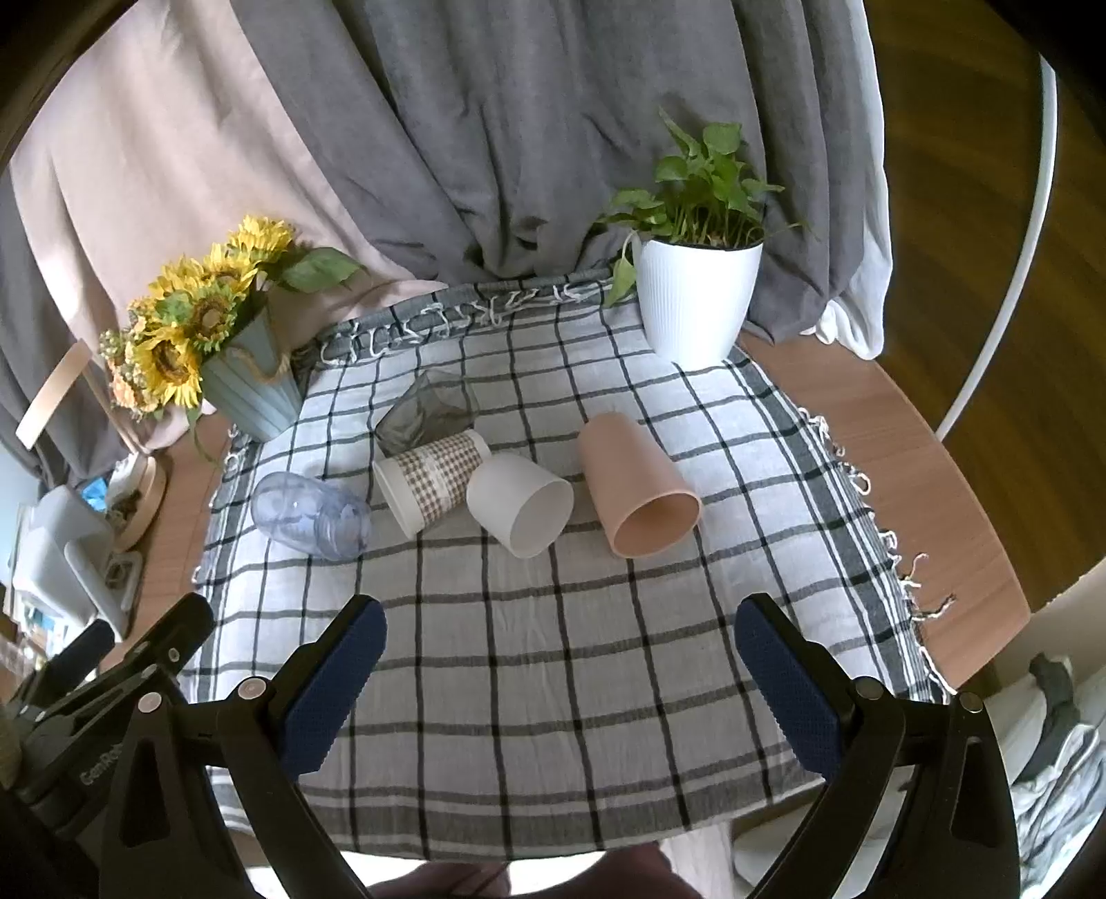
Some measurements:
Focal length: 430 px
Prompt: right or left: where does the pink cup near (643, 525) have to go to get to the patterned paper cup near (424, 482)?
Response: left

Prompt: From the camera's view, does the patterned paper cup near (424, 482) sit to the right or to the left of the white plant pot near (692, 292)?
Response: left

Prompt: To be placed on the white plant pot near (692, 292), does the white cup near (524, 503) have to go down or up in the frame?
Response: up

Prompt: Would the robot find the white cup near (524, 503) too wide for its fingers, which open to 54mm? Answer yes or no.
Response: Yes.

